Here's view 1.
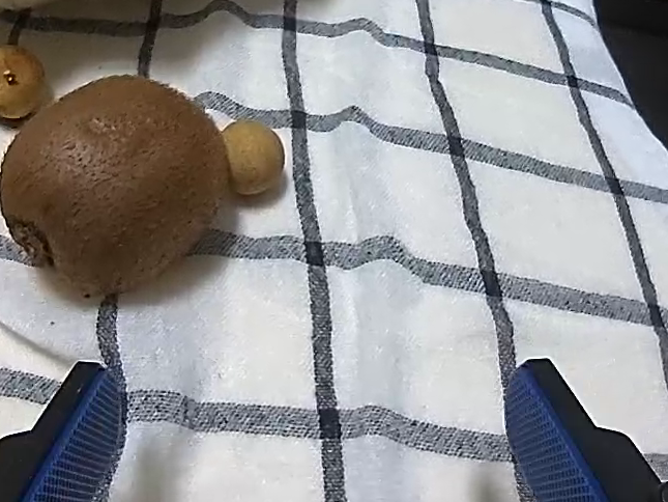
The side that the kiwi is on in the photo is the left.
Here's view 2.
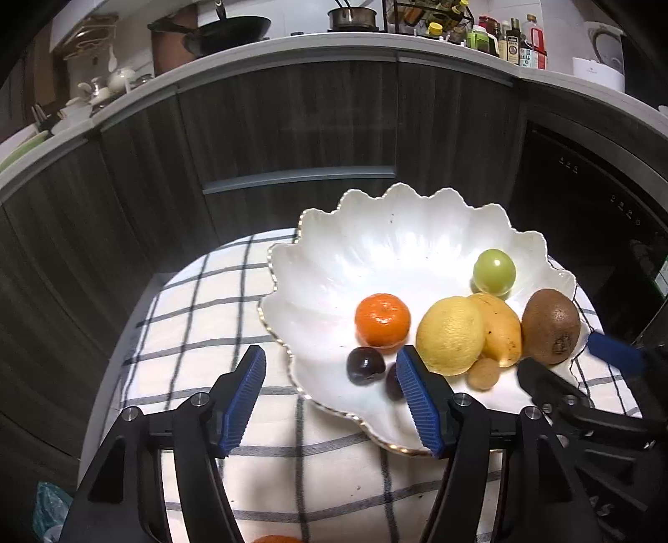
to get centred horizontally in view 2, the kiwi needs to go left.
